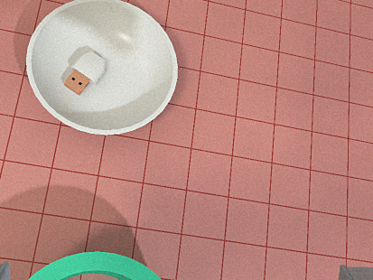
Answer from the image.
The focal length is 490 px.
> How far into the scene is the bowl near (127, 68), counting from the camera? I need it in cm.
I'd say 33.1cm.
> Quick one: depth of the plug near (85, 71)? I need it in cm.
It's 31.5cm away.
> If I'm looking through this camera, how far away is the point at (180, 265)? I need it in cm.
The camera is 30.4cm from the point at (180, 265).
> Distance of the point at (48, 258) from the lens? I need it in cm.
Somewhere near 28.8cm.
